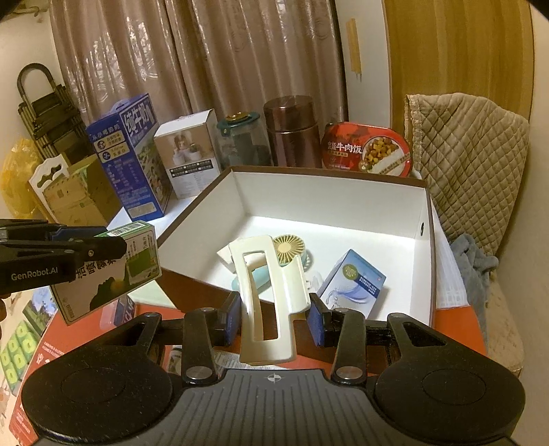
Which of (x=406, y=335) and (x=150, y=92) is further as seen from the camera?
(x=150, y=92)

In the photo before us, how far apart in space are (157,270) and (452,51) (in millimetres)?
745

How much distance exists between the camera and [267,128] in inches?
20.40

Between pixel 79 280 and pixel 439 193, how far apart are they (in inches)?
28.25

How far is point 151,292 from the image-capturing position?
0.417 meters

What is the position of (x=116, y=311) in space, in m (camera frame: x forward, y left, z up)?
(0.333, 0.245, -0.114)

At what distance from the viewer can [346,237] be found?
1.413ft

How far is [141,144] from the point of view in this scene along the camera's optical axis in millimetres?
503

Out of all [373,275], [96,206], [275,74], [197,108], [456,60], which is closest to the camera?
[373,275]

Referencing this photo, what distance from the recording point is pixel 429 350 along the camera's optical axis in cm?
5.9

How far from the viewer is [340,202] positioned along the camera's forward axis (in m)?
0.410

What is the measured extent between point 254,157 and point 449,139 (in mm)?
482

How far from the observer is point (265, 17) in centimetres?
96.3

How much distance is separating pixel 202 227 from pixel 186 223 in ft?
0.127

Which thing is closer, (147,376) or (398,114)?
(147,376)

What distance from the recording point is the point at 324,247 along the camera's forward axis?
0.427 m

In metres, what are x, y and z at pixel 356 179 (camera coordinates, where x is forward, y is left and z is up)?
(0.370, -0.126, 0.089)

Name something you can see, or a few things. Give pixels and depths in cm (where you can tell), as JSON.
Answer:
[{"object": "blue carton", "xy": [353, 283], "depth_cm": 30.0}, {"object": "small fan", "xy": [290, 249]}, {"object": "quilted cushion", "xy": [470, 165], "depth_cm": 50.6}, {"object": "box", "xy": [425, 247]}, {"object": "white charger", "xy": [225, 256]}]
